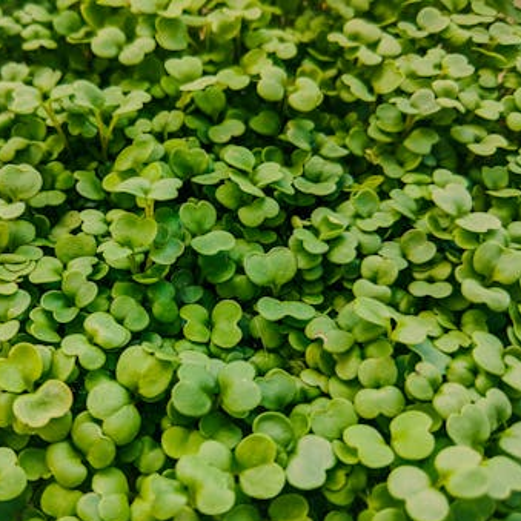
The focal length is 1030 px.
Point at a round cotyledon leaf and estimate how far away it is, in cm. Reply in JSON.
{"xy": [43, 403], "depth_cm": 21.1}
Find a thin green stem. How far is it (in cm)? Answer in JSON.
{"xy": [57, 126], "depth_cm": 26.7}
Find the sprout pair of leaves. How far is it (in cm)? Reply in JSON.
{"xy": [480, 474], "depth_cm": 19.2}
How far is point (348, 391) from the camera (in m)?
0.225
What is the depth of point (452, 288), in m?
0.241
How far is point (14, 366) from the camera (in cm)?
21.5
